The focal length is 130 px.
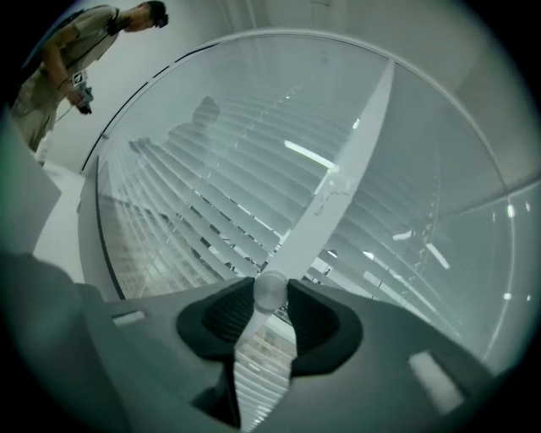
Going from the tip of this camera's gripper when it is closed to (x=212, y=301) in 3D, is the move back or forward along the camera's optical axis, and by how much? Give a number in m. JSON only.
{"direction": "back", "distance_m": 0.050}

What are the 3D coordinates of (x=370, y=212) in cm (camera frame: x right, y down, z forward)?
(12.4, -0.3, 13.5)

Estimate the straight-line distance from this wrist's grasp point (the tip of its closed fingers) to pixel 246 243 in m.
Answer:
0.055

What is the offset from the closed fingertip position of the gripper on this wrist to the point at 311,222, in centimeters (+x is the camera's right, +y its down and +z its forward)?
(4.6, -4.6, 1.2)

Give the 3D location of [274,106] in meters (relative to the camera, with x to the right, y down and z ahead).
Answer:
(0.006, -0.201, 0.193)

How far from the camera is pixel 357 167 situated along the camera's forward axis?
12.1 centimetres

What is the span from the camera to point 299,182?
0.520 feet

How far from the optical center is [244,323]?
8.8 centimetres

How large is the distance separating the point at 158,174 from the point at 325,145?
0.306 meters

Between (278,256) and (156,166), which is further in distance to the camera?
(156,166)

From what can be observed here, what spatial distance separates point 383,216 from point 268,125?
21.9cm

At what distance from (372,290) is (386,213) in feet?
0.325

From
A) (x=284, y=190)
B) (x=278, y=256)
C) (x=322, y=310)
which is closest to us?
(x=322, y=310)

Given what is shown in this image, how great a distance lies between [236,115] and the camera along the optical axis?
7.83 inches

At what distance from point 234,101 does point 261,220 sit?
0.846 ft

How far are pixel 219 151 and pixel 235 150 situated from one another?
0.029 metres

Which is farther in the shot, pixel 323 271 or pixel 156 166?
pixel 156 166

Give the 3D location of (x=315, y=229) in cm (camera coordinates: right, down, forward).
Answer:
(4.2, 1.4, 11.7)

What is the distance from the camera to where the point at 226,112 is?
204mm

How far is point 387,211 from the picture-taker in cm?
13.2

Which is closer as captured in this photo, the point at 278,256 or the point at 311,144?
the point at 278,256

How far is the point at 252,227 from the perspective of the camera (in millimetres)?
155

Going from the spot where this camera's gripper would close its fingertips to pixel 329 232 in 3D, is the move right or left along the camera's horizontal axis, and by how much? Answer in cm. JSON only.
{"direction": "right", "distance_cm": 6.2}

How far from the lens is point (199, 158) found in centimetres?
18.8

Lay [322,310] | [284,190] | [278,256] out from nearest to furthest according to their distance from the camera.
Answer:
[322,310] < [278,256] < [284,190]

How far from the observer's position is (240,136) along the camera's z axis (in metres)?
0.187

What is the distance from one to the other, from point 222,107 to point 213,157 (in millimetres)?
133
